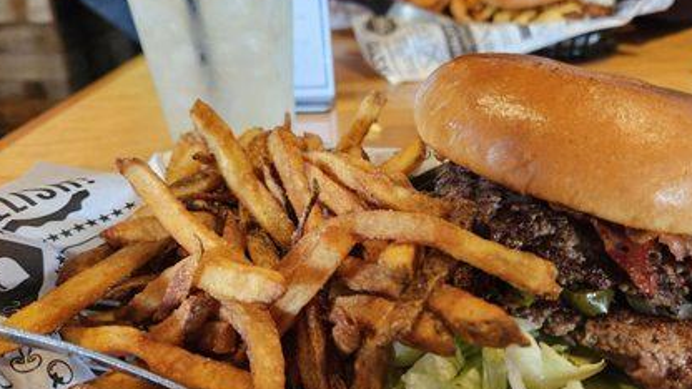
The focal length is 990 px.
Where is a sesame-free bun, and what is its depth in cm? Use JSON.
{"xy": [611, 145], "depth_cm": 28.8}
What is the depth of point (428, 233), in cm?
27.9
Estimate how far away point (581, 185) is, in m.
0.29
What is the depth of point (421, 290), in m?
0.27
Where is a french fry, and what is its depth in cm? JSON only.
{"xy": [456, 246], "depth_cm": 27.8}
